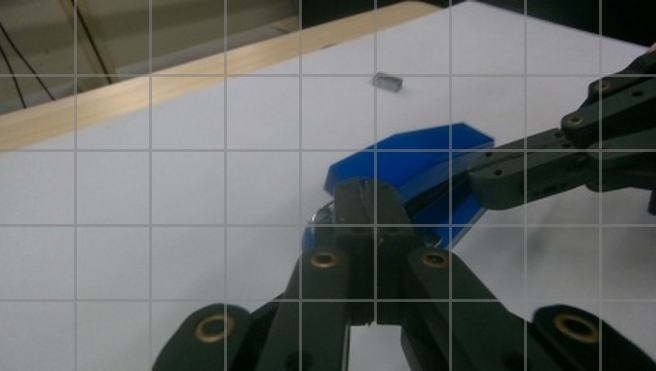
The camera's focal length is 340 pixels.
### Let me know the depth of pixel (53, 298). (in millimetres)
148

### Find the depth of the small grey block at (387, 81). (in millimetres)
290

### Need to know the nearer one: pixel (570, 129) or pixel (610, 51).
pixel (570, 129)

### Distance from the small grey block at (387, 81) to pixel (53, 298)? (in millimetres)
265

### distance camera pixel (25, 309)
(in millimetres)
144

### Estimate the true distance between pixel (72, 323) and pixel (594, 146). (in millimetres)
223

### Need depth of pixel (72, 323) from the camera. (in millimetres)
141

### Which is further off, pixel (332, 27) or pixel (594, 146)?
pixel (332, 27)

